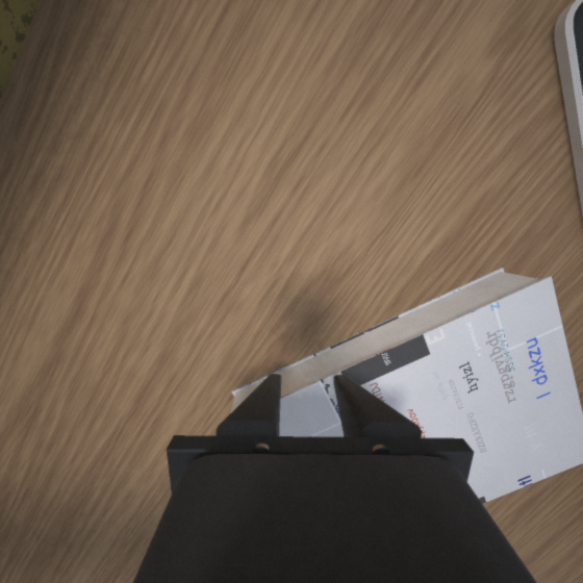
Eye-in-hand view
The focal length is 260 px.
**Can you tell me how I should move the hand, sideways, vertically and forward or back, to get to the book at <458, 380>?
1) 80 mm to the right, then 6 mm down, then 8 mm forward 2) 80 mm to the left, then 6 mm down, then 8 mm forward**
1

**Are my fingertips within 90 mm of point <76, 242>?
1) No 2) Yes**
1

**lateral/vertical alignment correction for point <359, 21>
1) 24 mm to the right, then 166 mm down 2) 24 mm to the left, then 166 mm down 3) 24 mm to the left, then 166 mm up 4) 24 mm to the right, then 166 mm up**
4

**Quick one: depth of point <322, 258>?
1) 243 mm 2) 148 mm**
2

**left/right distance from the fingertips to point <322, 258>
In millimetres, please. No need to be exact.**
10 mm to the right

**Tell me how much farther the gripper must advance to line up with point <359, 21>.
1) 20 mm 2) 36 mm 3) 62 mm 4) 12 mm**
2

**Vertically, in the tool's frame, how far is it from the tool tip's line to point <322, 258>?
1) 55 mm up 2) 55 mm down**
1

